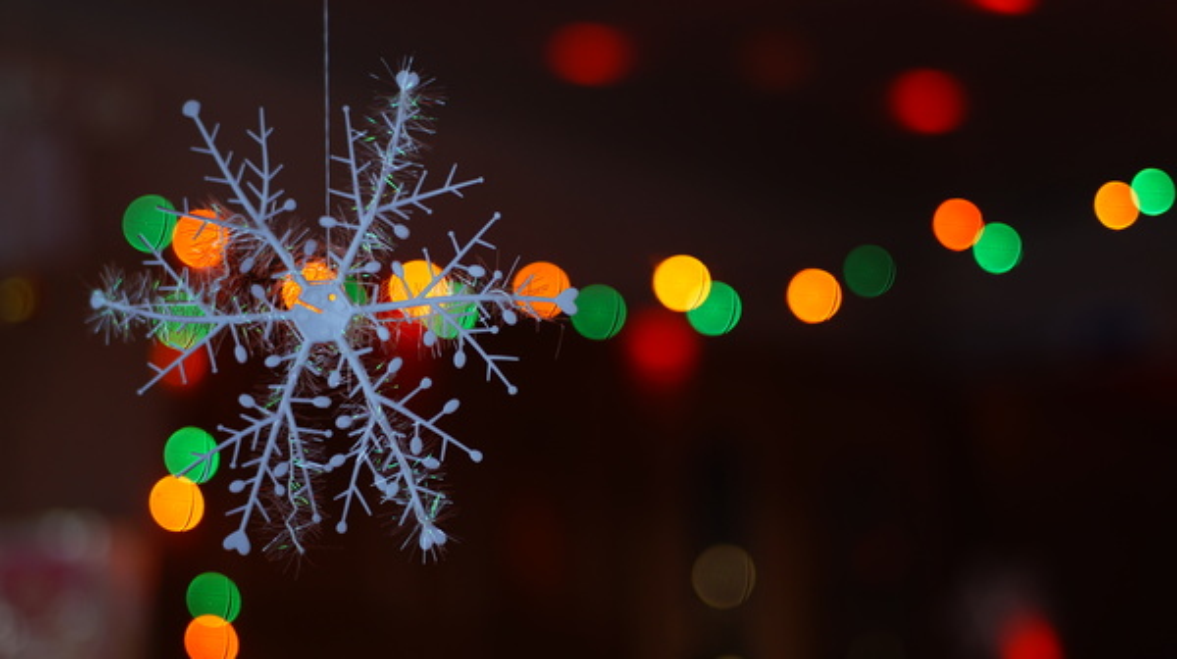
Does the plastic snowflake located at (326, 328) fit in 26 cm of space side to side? yep
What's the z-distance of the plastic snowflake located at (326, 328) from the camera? 44.1 cm
